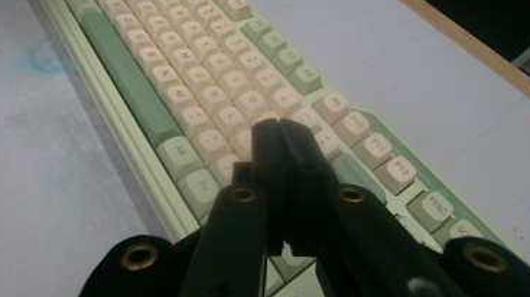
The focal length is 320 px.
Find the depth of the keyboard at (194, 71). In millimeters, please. Approx. 201 millimeters
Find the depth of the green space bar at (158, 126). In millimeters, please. Approx. 173 millimeters
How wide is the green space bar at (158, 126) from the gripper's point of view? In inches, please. Approx. 0.7 inches
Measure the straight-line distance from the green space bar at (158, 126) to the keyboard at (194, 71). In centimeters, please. Approx. 4.8 centimeters
